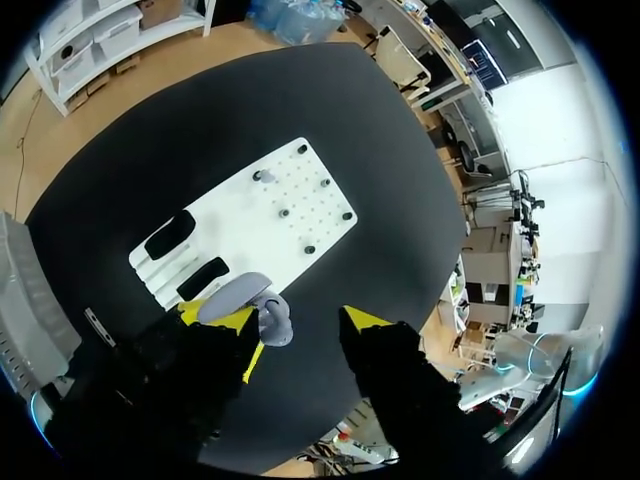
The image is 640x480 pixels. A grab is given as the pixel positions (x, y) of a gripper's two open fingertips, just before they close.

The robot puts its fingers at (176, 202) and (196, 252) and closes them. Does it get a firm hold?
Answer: Yes

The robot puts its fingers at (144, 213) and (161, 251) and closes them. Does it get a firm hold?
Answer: No

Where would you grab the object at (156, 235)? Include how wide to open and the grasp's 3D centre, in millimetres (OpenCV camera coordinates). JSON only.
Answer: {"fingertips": [[161, 219], [183, 253]], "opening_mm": 49, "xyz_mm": [-155, 4, 208]}

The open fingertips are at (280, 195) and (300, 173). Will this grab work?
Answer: No

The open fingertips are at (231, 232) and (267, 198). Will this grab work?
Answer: No

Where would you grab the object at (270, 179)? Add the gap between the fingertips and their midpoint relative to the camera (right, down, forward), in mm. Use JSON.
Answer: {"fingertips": [[242, 191], [282, 172]], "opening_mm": 61, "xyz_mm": [-56, -66, 261]}

